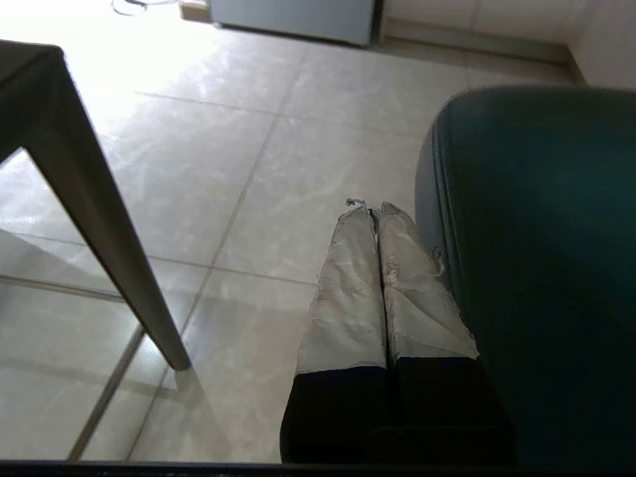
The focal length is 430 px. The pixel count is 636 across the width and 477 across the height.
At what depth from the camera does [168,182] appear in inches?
41.45

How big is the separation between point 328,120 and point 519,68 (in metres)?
0.788

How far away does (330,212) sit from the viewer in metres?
1.002

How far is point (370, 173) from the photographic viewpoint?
110.2 centimetres

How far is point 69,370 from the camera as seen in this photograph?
72.0 centimetres

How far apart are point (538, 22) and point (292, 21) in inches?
34.48

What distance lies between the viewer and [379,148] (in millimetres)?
1175

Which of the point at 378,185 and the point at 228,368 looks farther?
the point at 378,185

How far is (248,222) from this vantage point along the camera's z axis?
0.970 m

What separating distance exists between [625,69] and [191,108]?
121.1 centimetres

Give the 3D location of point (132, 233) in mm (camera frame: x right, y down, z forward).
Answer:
(-208, -5, 488)

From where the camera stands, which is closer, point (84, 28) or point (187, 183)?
point (187, 183)

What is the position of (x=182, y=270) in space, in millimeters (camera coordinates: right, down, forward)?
(-272, 65, 871)

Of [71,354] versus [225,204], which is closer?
[71,354]

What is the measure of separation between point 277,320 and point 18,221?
62.3 cm

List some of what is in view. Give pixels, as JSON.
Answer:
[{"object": "teal stool", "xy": [585, 265]}]

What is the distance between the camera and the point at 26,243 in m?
0.904

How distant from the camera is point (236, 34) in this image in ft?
5.297
